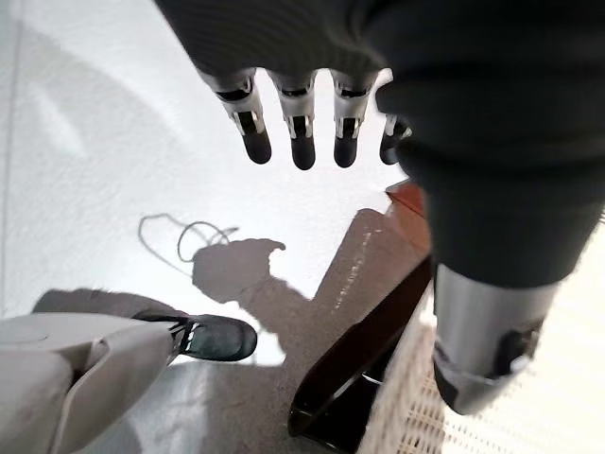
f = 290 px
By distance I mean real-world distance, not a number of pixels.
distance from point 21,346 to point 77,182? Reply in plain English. Just about 15 inches.
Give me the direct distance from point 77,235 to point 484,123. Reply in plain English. Best guess: 24 inches.
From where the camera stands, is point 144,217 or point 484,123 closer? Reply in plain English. Point 484,123 is closest.
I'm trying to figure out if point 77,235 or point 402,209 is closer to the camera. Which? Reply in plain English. Pretty sure it's point 77,235.
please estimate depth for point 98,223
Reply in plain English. Approximately 19 inches.
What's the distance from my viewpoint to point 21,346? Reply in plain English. Close to 8 inches.
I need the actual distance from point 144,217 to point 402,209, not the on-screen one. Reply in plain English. About 20 inches, straight-line.
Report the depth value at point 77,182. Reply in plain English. Depth: 19 inches.
